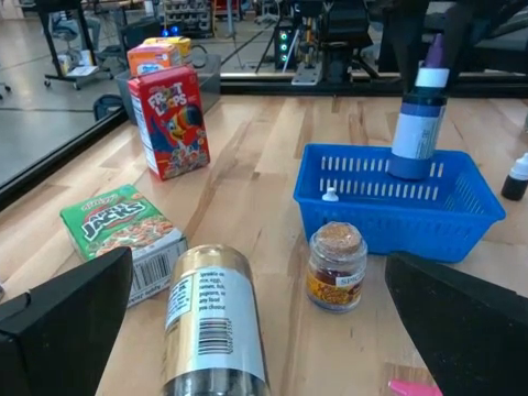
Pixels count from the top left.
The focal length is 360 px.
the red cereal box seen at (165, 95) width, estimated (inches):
3.5
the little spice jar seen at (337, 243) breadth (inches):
1.7
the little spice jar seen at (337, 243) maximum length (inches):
2.9
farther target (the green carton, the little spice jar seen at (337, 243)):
green carton
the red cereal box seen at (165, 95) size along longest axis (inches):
5.6
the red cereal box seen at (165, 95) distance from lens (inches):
18.2
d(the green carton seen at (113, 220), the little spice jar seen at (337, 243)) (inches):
8.5
